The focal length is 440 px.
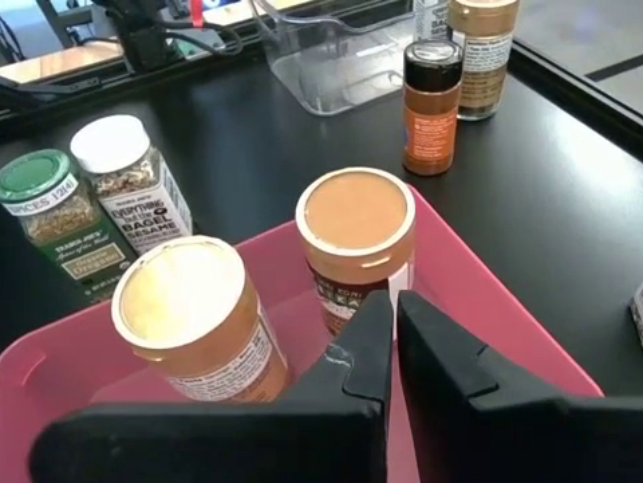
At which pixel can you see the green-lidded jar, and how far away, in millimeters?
[52, 213], 275 millimeters

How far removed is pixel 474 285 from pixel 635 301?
0.117 metres

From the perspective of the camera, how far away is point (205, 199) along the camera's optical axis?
401 millimetres

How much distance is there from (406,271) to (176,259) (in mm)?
111

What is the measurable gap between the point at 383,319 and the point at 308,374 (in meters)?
0.025

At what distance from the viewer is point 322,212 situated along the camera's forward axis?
0.704ft

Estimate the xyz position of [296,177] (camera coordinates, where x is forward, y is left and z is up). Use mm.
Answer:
(404, 22, 58)

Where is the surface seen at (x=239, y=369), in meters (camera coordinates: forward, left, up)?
(0.209, 0.038, -0.060)

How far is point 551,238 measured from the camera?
12.63 inches

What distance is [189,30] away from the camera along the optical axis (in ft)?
1.798

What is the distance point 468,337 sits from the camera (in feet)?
0.250

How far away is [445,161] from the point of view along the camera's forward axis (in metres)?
0.370

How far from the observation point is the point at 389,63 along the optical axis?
449 mm

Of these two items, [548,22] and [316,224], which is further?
[548,22]

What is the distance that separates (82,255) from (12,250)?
138 millimetres

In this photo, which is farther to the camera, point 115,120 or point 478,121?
point 478,121

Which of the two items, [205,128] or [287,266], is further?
[205,128]

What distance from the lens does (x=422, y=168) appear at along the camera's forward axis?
0.375m

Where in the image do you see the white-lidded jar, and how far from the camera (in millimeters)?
(131, 181), 296 millimeters
